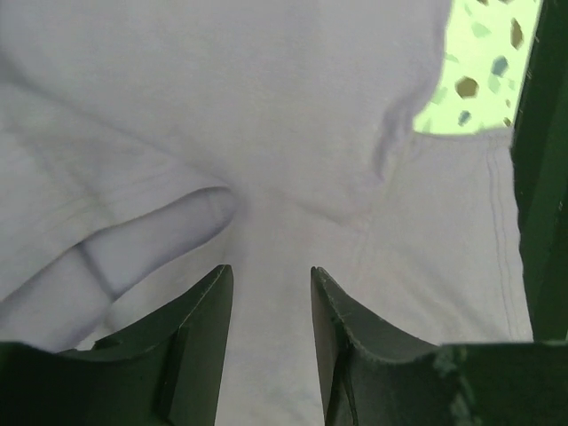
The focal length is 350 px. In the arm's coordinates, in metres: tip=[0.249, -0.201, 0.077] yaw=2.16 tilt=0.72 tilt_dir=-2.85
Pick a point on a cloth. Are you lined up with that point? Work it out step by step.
Cloth: pixel (282, 101)
Where the gripper would land if lowered straight down: (247, 238)
Gap right in the image ≈ 0.022 m
Gap up in the image ≈ 0.082 m
Image right, in the arm's axes = (cos(yaw), sin(yaw)) = (cos(2.16), sin(2.16)) = (-0.556, 0.831)
Image up, in the arm's axes = (-sin(yaw), cos(yaw)) = (-0.831, -0.556)
Move = gap right × image right + gap up × image up = 0.022 × (-0.556, 0.831) + 0.082 × (-0.831, -0.556) = (-0.080, -0.027) m
New position = tip + move = (0.249, -0.201) + (-0.080, -0.027) = (0.169, -0.228) m
Length of the move = √((-0.080)² + (-0.027)²) = 0.084 m
Lined up (within 0.02 m)? 0.084 ≥ 0.02, so no
